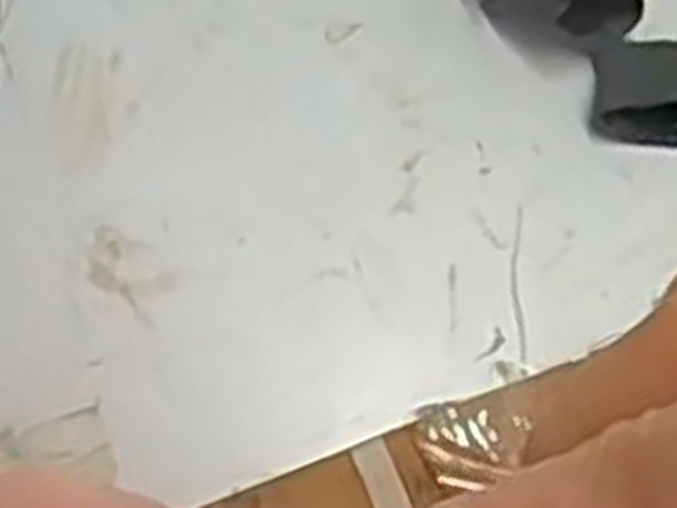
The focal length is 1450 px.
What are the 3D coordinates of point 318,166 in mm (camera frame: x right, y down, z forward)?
(-6, -26, 437)

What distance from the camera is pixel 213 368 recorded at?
41.0 cm

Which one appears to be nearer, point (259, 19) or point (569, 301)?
point (569, 301)

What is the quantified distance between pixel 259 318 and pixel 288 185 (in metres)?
0.044

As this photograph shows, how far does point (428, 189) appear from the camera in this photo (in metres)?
0.433

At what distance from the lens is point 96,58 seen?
1.493 feet

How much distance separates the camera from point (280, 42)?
17.94 inches

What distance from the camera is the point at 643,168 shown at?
434 millimetres

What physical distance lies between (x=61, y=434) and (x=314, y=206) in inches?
3.90

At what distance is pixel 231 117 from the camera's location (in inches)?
17.52

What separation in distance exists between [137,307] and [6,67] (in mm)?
93

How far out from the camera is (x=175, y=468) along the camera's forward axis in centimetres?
39.5

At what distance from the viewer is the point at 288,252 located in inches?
16.77

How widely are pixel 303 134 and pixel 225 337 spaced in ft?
0.228

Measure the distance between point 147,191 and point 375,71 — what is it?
80 millimetres

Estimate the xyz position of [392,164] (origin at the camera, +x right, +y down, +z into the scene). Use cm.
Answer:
(1.6, -2.7, 43.7)

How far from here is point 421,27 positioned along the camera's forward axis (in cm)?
45.6

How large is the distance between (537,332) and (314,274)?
0.066 metres

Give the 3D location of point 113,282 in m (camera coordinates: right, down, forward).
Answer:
(-0.065, 0.008, 0.422)
